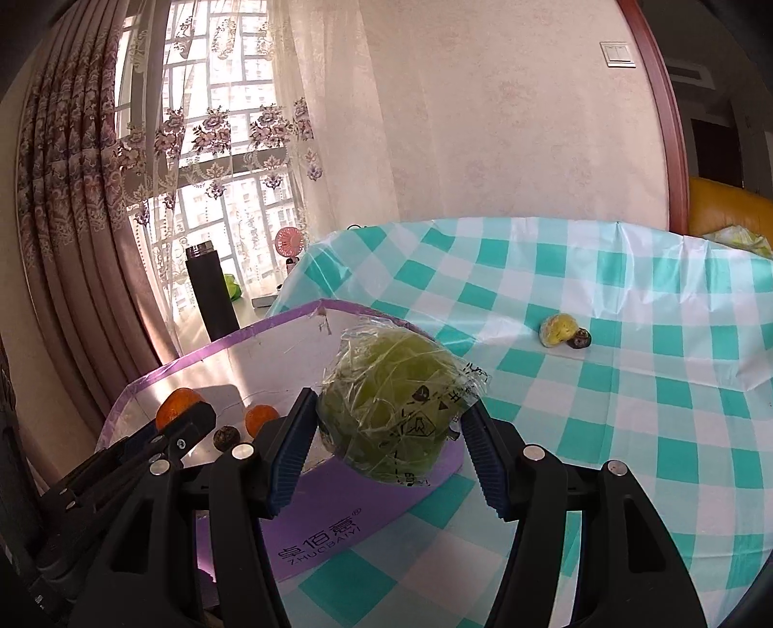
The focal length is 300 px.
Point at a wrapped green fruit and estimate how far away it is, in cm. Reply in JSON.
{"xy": [391, 416], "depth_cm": 9.5}
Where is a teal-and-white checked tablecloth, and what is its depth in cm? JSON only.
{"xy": [603, 386], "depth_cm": 29.6}
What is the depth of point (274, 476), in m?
0.070
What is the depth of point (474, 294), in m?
0.490
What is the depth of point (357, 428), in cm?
9.7
